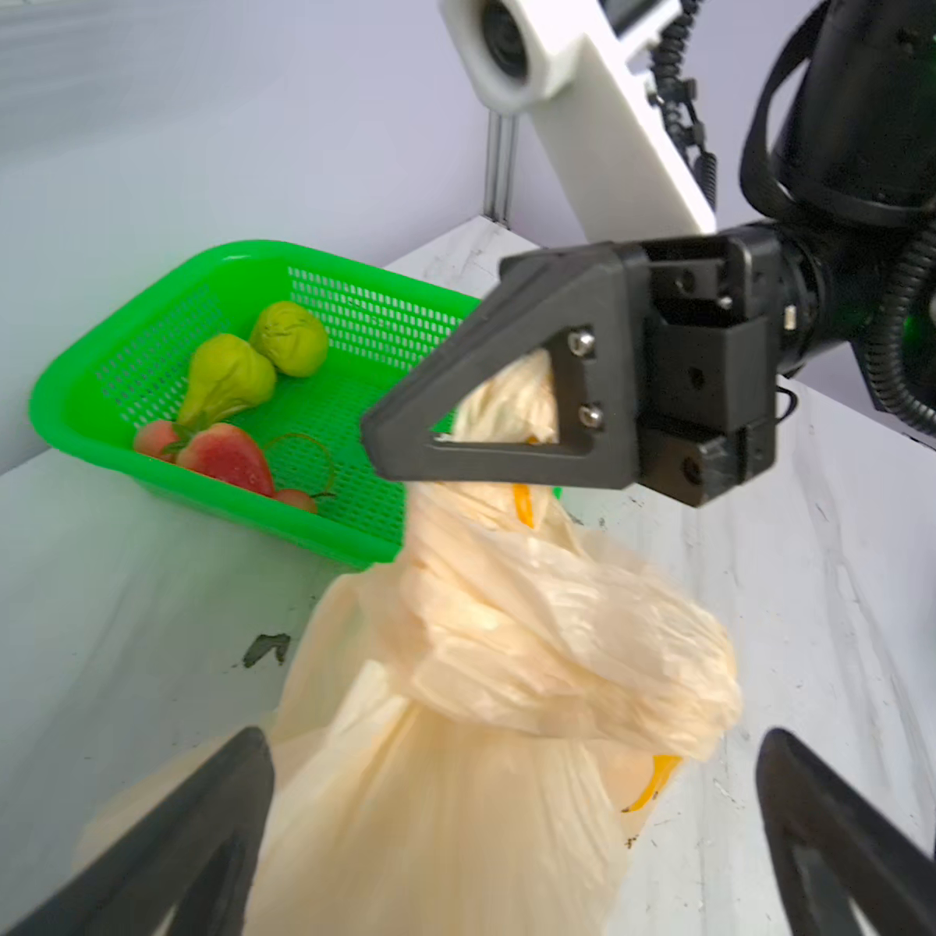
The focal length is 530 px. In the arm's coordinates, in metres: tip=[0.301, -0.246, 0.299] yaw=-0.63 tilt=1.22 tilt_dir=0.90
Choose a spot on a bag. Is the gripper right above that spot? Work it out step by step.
Bag: pixel (510, 677)
Spot straight below the gripper: (467, 919)
Offset right in the image ≈ 0.001 m
Offset up in the image ≈ 0.026 m
Image right, in the arm's axes = (cos(yaw), sin(yaw)) = (cos(-0.63), sin(-0.63)) = (0.808, -0.589)
Image up, in the arm's axes = (-sin(yaw), cos(yaw)) = (0.589, 0.808)
Move = offset right × image right + offset up × image up = 0.001 × (0.808, -0.589) + 0.026 × (0.589, 0.808) = (0.016, 0.020) m
Goal = tip + move = (0.301, -0.246) + (0.016, 0.020) = (0.317, -0.226) m
Distance to move = √(0.016² + 0.020²) = 0.026 m
Lined up (within 0.02 m)? 0.026 ≥ 0.02, so no
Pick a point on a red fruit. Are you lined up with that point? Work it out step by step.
Red fruit: pixel (224, 453)
Spot straight below the gripper: (467, 919)
Offset right in the image ≈ -0.203 m
Offset up in the image ≈ 0.258 m
Image right, in the arm's axes = (cos(yaw), sin(yaw)) = (cos(-0.63), sin(-0.63)) = (0.808, -0.589)
Image up, in the arm's axes = (-sin(yaw), cos(yaw)) = (0.589, 0.808)
Move = offset right × image right + offset up × image up = -0.203 × (0.808, -0.589) + 0.258 × (0.589, 0.808) = (-0.012, 0.328) m
Goal = tip + move = (0.301, -0.246) + (-0.012, 0.328) = (0.289, 0.082) m
Distance to move = √((-0.012)² + 0.328²) = 0.328 m
Lined up (within 0.02 m)? 0.328 ≥ 0.02, so no
